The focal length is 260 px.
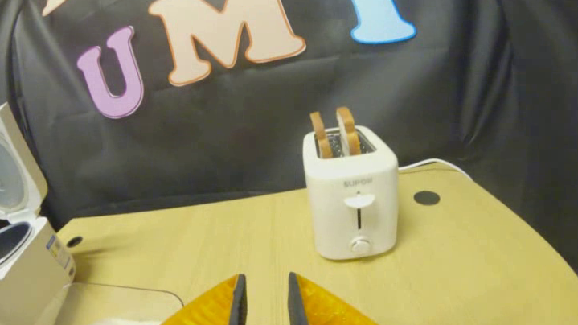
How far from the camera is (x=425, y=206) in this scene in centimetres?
45.8

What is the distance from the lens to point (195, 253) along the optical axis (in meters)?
0.439

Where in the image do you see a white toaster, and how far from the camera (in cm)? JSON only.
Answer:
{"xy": [350, 204], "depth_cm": 31.0}

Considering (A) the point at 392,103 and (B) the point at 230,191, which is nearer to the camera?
(A) the point at 392,103

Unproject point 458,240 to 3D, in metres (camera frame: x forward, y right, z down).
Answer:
(0.341, 0.284, 0.139)

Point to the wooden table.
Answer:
[477,297]

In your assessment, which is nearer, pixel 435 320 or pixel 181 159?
pixel 435 320

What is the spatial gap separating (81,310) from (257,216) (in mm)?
435

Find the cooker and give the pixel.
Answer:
(10,277)

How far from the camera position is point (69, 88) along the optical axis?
0.599 meters

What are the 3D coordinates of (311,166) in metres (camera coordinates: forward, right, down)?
(0.338, 0.030, 0.006)

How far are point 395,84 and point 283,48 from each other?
292mm

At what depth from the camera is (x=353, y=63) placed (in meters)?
0.577

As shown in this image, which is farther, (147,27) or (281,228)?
(147,27)

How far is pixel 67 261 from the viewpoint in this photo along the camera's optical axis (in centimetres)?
32.6

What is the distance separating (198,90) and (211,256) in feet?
1.538

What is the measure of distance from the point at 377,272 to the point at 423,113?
0.459 m

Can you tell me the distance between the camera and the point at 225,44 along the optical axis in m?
0.582

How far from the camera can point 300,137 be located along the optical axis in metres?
0.660

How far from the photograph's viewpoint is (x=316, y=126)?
0.388 m
